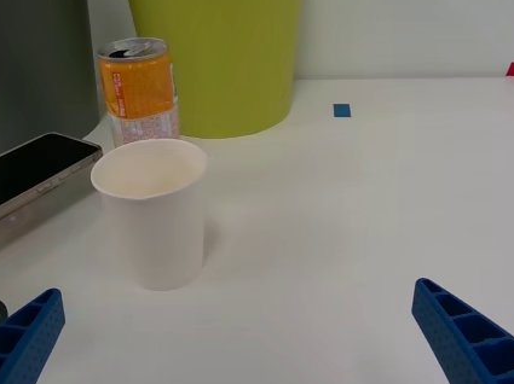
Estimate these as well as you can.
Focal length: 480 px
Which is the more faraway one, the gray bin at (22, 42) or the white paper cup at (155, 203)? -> The gray bin is the farther one.
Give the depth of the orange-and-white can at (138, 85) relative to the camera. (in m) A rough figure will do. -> It's 0.33 m away.
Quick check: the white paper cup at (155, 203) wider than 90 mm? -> No
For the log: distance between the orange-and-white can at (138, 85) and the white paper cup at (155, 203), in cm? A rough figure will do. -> Roughly 10 cm.
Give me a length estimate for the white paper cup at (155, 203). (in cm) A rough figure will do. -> It comes to about 10 cm.
